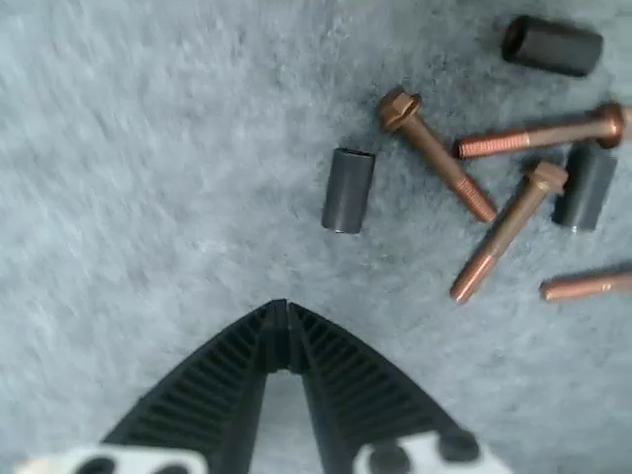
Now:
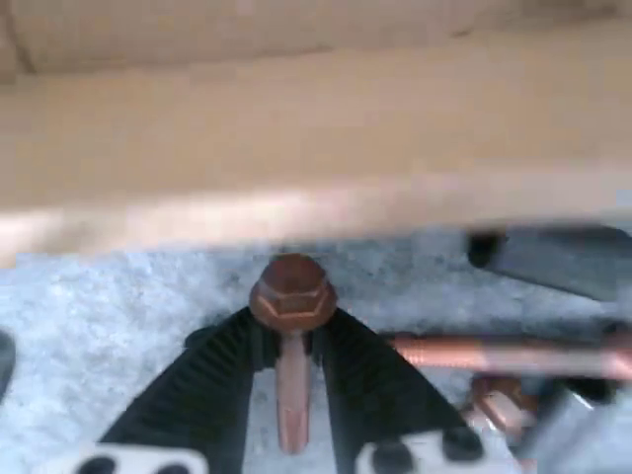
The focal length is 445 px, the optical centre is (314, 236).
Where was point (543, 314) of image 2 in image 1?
[556, 112]
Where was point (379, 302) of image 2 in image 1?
[454, 115]
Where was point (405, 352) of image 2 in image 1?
[477, 142]
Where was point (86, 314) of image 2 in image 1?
[258, 150]
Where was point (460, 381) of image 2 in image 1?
[510, 178]
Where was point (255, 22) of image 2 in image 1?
out of view
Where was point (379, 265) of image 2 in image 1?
[453, 84]
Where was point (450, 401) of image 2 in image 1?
[505, 198]
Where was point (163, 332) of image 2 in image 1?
[310, 160]
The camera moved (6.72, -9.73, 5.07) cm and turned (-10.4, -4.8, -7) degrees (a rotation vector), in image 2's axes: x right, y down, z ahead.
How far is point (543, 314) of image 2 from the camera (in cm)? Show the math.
Match in image 1: (556, 112)
Lens distortion: small
Corrected for the turn = (556, 112) rotated by (10.4, 4.8, 7) degrees = (646, 47)
Disparity in y = 47 − 314 = -267 px
Pixels from centre = 47 − 236 = -189 px
Depth = (focal length × move down − pixels from centre × move ahead) ÷ disparity = (445 × (-9.73) − (-189) × 5.07) ÷ (-267) = (-4329.85 − (-958.23)) ÷ (-267) = -3371.62 ÷ (-267) = 12.6 cm
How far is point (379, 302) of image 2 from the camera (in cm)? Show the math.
Match in image 1: (454, 115)
Lens distortion: small
Corrected for the turn = (454, 115) rotated by (10.4, 4.8, 7) degrees = (528, 40)
Disparity in y = 40 − 302 = -262 px
Pixels from centre = 40 − 236 = -196 px
Depth = (focal length × move down − pixels from centre × move ahead) ÷ disparity = (445 × (-9.73) − (-196) × 5.07) ÷ (-262) = (-4329.85 − (-993.72)) ÷ (-262) = -3336.13 ÷ (-262) = 12.7 cm
